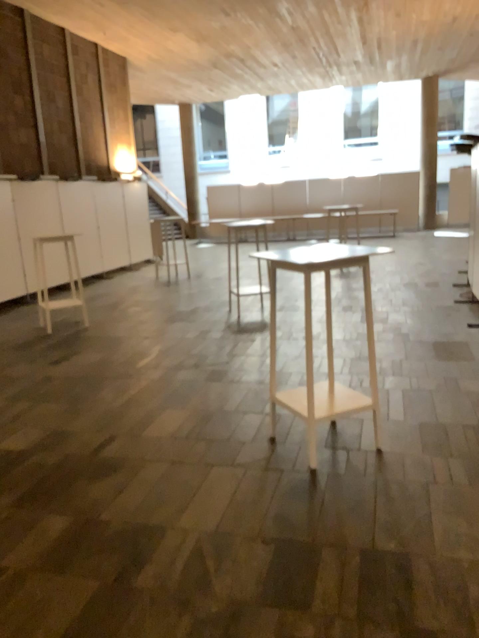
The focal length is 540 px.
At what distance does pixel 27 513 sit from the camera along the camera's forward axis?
274cm

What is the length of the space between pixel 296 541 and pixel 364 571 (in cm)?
33

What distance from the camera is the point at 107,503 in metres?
2.78

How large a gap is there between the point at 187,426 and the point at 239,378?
0.88 metres

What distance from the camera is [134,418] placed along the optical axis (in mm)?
3859

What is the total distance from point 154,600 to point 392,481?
1.40 meters

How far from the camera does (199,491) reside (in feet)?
9.32

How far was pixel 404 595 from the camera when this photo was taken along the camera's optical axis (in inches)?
80.0

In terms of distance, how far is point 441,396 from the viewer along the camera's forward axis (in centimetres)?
403

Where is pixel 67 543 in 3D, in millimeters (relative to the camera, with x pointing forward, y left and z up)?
(2480, 787, -1066)

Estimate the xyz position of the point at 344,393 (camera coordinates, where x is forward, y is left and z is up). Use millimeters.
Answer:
(3451, -678, -524)

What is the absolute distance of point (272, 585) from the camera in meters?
2.10

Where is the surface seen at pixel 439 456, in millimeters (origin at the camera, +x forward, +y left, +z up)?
(3113, -1160, -833)

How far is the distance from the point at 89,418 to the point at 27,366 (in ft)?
4.30

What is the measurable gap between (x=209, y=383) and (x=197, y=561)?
2137 mm

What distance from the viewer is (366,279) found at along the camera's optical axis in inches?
118

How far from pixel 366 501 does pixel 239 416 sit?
1.27 meters

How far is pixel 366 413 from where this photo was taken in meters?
3.20
